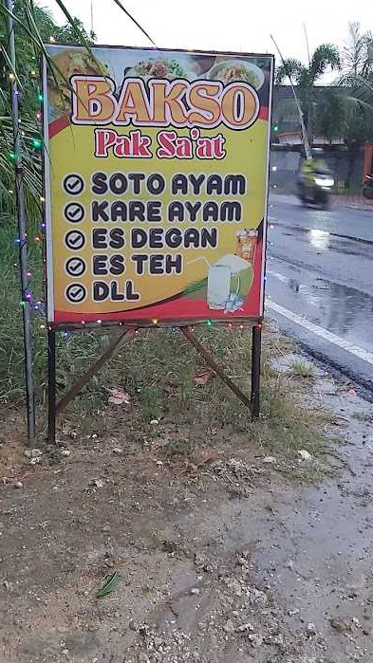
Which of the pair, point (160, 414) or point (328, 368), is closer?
point (160, 414)

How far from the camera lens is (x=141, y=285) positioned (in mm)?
3388

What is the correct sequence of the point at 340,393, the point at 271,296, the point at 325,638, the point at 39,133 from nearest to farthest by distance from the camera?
the point at 325,638, the point at 39,133, the point at 340,393, the point at 271,296

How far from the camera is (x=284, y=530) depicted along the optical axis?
2826 mm

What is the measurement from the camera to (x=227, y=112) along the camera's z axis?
324cm

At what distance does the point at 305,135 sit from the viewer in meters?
27.5

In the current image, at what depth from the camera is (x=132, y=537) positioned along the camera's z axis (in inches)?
107

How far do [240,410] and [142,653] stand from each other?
6.19 feet

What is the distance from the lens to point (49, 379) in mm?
3361

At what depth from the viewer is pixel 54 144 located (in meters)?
3.02

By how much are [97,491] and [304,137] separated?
2671cm

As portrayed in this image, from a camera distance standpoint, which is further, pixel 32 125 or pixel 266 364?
pixel 266 364

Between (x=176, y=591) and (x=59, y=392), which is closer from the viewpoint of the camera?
(x=176, y=591)

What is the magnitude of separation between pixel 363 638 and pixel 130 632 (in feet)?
2.59

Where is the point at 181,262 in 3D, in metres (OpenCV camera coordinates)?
(-0.03, -0.37, 3.42)

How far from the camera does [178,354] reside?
4.56m

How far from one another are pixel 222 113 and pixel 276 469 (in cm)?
185

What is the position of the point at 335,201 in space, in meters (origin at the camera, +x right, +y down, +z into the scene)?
(5.74, -5.02, 24.48)

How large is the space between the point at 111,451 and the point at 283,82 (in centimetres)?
2869

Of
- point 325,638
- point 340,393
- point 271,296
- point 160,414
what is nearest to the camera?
point 325,638

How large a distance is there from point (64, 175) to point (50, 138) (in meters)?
0.19

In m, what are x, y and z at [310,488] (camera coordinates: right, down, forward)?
(0.61, 0.77, 3.19)

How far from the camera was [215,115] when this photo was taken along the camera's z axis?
10.6 feet
